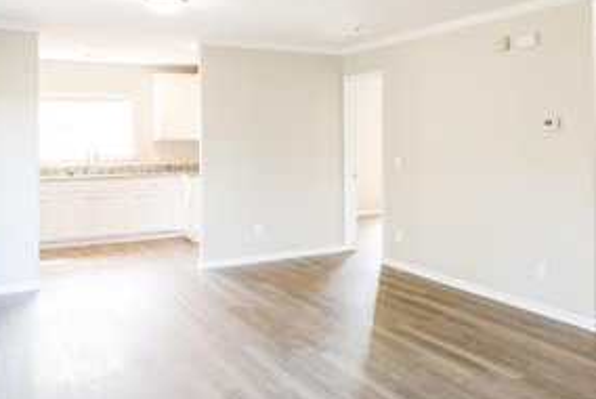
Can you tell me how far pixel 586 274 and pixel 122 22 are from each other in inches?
180

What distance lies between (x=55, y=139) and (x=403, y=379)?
7.21 metres

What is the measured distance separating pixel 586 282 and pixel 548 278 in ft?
1.23

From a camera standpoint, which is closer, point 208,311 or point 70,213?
point 208,311

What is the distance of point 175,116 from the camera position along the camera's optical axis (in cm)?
896

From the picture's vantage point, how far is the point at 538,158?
4.58 metres

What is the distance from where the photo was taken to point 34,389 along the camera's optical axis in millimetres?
3939

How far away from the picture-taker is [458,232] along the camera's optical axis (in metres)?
5.58

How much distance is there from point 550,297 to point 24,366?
3.62 metres

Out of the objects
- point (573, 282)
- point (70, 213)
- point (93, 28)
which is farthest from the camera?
point (70, 213)

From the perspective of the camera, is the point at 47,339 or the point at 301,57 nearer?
the point at 47,339

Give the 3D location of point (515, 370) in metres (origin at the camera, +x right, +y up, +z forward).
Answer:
(1.32, -1.03, 3.66)

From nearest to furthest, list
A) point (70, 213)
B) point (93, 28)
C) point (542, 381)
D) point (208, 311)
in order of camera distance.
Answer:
point (542, 381), point (208, 311), point (93, 28), point (70, 213)

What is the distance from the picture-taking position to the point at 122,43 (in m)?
7.31

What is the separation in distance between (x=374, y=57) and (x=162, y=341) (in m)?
3.73

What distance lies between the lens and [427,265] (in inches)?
239

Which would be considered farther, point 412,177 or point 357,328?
point 412,177

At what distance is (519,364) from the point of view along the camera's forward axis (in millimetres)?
3744

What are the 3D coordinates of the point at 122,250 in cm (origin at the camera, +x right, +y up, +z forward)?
(-211, -60, 836)

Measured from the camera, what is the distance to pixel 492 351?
3.99m

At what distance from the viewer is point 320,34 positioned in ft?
20.7

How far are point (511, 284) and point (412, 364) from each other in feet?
5.08

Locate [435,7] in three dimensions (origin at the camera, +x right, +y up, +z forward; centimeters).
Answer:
(113, 157, 479)
